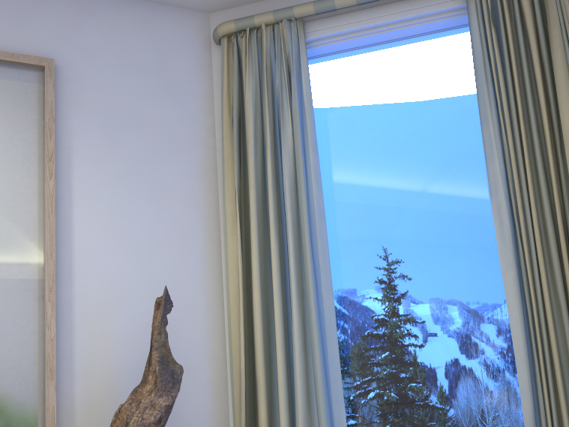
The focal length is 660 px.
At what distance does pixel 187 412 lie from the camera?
7.27 feet

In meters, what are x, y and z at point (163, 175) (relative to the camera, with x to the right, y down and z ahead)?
(-0.43, -0.13, 2.40)

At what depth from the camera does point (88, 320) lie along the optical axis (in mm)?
2160

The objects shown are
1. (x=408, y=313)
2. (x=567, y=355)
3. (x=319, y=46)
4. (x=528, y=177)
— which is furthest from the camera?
(x=319, y=46)

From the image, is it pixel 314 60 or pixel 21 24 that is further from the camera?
pixel 314 60

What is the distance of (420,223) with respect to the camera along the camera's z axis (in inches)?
90.4

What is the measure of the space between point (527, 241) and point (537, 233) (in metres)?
0.04

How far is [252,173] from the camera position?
2.35 m

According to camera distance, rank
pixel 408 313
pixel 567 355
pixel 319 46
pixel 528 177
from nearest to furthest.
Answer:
pixel 567 355 < pixel 528 177 < pixel 408 313 < pixel 319 46

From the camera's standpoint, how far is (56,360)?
82.1 inches

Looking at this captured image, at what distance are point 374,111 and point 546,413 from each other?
119 centimetres

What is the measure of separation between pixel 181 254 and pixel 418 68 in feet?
3.54

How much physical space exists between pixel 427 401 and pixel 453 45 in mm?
1250

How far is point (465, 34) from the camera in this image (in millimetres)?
2400

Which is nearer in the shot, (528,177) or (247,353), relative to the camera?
(528,177)

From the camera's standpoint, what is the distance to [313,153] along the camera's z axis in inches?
93.0

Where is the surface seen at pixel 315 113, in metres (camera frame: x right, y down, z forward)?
(0.12, -0.37, 2.52)

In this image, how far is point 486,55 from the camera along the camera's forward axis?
7.31 feet

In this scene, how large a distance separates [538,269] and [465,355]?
0.37 metres

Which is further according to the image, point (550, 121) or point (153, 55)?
point (153, 55)

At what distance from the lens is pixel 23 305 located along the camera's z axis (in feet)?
6.82

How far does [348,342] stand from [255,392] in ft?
1.19

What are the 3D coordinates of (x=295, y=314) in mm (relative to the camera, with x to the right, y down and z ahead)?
(37, 334, 2191)
